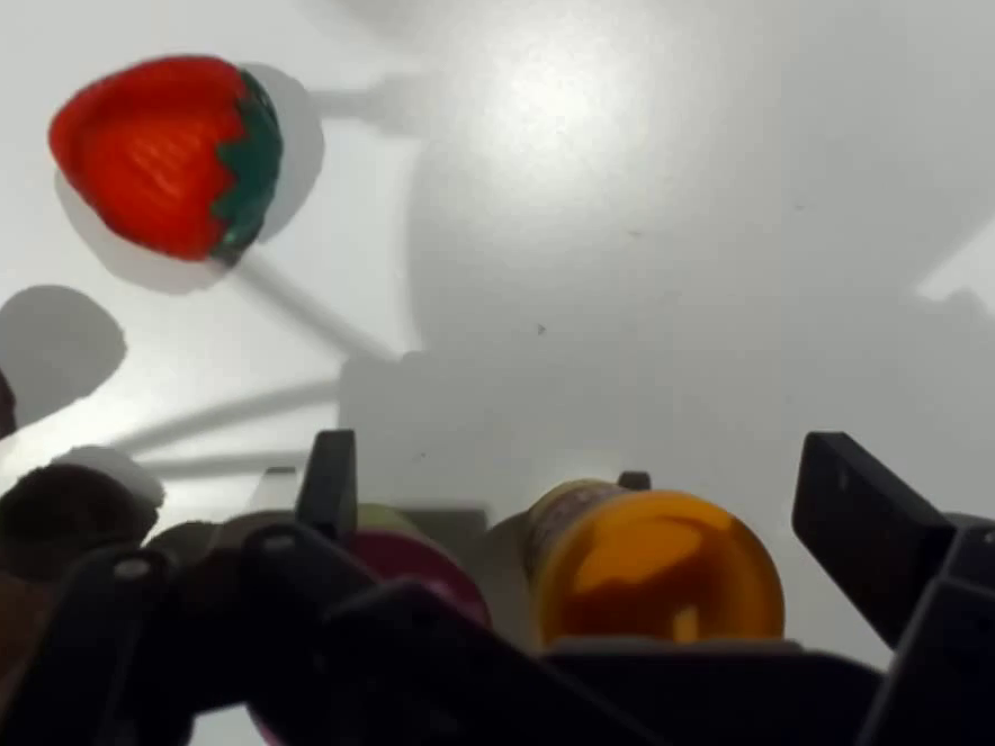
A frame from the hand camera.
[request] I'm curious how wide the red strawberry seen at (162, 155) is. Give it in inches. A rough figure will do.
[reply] about 2in
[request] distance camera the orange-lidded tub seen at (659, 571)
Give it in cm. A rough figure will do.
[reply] about 16cm
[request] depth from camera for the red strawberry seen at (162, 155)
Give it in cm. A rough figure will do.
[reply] about 17cm
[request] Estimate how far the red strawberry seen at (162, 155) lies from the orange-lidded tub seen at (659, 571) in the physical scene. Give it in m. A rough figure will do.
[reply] about 0.13m
